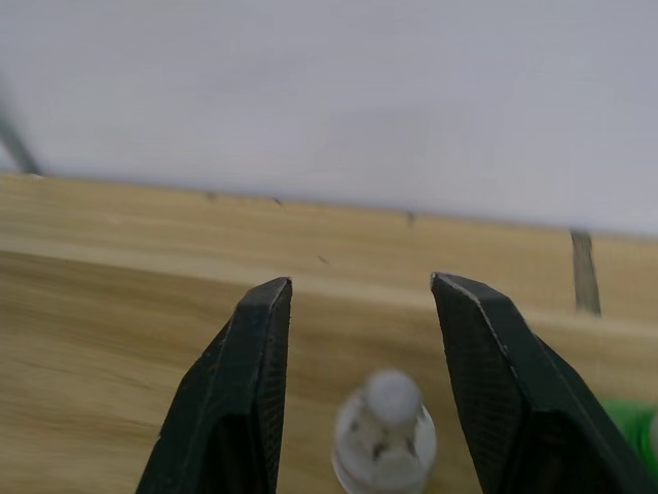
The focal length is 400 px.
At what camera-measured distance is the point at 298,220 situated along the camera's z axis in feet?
0.764

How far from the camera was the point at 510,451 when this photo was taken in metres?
0.063

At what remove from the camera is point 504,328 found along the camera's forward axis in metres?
0.068

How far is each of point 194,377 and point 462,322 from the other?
0.052 meters

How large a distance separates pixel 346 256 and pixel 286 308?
0.406ft

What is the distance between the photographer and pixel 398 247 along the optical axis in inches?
8.44

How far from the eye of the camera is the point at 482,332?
0.234 feet

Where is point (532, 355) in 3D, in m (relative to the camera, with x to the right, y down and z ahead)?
(0.032, 0.017, 0.063)

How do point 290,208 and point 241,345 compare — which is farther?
point 290,208

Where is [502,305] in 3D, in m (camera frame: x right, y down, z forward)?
(0.032, 0.011, 0.073)

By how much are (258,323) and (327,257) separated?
14.0 cm

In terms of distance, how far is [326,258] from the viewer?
0.211 metres

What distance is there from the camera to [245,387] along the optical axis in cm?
6.0

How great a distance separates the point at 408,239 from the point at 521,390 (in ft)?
0.531

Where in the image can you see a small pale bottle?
(387, 437)

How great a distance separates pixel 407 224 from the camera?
0.226 metres
